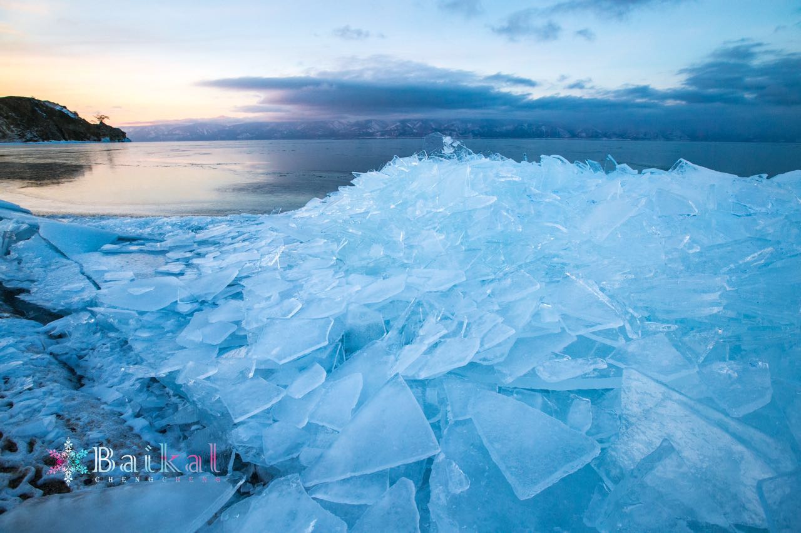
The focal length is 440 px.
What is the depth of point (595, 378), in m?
1.477
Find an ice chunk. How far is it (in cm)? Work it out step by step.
Pixel: (696, 445)
Edge pixels: (622, 408), (773, 475)
Span in pixels = √((773 - 622)² + (475 - 408)²) = 165 px
True span ≈ 45.0 cm
Distance = focal length · true span / span in pixels = 440 · 45.0 / 165 = 120.0 cm
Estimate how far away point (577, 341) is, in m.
1.669
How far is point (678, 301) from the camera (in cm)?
167.0
